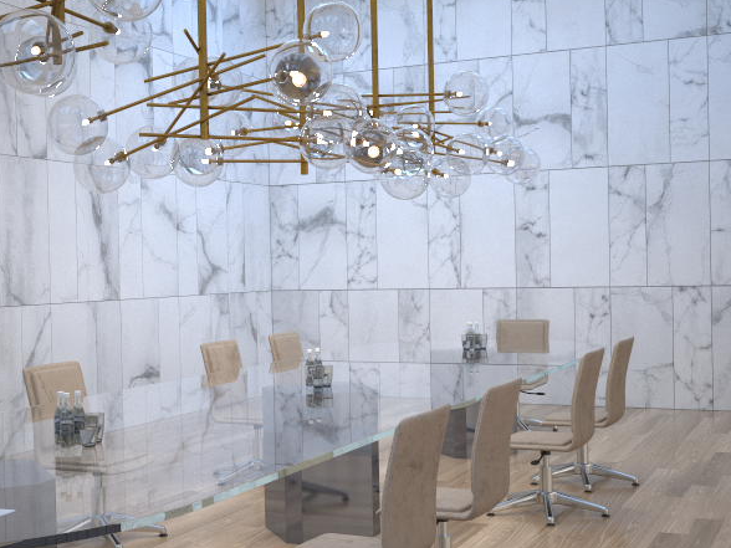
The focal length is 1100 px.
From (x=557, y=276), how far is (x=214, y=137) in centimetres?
705

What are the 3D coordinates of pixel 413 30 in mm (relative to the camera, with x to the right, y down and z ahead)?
(532, -2724, 12372)

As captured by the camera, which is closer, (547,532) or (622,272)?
(547,532)

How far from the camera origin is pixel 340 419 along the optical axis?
4.95 meters

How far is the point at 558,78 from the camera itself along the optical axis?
1172 cm

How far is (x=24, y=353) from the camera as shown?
30.1 feet

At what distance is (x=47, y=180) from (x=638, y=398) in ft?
20.5

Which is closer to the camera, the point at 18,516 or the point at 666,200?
the point at 18,516

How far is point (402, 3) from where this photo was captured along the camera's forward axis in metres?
12.4

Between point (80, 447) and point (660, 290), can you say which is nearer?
point (80, 447)

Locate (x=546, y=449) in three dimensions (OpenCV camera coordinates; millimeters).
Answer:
(1058, 1028, 6486)

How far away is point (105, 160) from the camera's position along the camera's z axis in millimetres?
5392

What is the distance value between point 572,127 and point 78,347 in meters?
5.55

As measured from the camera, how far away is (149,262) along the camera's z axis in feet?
35.6

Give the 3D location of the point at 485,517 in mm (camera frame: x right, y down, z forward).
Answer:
(717, 1460, 6615)

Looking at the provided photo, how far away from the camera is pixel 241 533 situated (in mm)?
6299

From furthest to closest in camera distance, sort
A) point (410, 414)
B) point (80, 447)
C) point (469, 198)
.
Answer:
point (469, 198) > point (410, 414) > point (80, 447)

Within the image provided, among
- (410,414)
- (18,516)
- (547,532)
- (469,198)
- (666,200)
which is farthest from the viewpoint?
(469,198)

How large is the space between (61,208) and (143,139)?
4.30 meters

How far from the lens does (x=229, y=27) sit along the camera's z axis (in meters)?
12.3

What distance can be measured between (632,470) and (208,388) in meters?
3.40

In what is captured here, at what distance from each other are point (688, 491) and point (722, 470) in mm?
839

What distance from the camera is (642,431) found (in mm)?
9837
